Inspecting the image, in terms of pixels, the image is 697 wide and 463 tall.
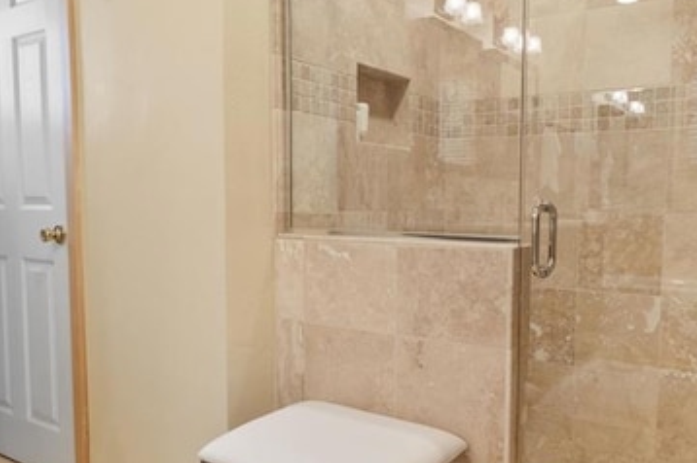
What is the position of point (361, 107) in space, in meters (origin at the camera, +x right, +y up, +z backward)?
(0.05, 0.46, -2.32)

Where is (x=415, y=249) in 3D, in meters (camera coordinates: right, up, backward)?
(0.19, -0.05, -1.71)

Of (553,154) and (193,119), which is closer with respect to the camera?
(193,119)

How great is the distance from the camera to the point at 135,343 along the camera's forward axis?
2082 mm

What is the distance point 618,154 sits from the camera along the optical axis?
2212 millimetres

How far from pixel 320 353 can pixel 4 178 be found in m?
1.49

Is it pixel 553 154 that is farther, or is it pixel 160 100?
pixel 553 154

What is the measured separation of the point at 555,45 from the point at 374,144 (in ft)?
2.58

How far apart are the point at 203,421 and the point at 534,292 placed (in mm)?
1084

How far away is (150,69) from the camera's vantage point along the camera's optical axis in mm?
1959

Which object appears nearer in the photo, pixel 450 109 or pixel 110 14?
pixel 110 14

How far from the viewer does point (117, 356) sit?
2.14 meters

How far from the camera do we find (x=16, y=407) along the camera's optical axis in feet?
8.34

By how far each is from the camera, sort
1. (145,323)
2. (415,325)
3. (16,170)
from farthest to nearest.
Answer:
(16,170)
(145,323)
(415,325)

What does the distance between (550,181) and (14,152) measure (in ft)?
6.65

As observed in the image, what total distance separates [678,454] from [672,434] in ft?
0.22

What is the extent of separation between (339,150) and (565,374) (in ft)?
3.78

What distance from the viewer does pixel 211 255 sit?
72.7 inches

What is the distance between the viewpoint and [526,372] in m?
1.64

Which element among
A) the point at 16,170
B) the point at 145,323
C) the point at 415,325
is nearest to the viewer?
the point at 415,325

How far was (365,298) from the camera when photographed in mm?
1802

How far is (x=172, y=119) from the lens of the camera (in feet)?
6.28

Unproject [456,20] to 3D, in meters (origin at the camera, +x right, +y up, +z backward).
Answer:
(0.46, 0.89, -2.62)
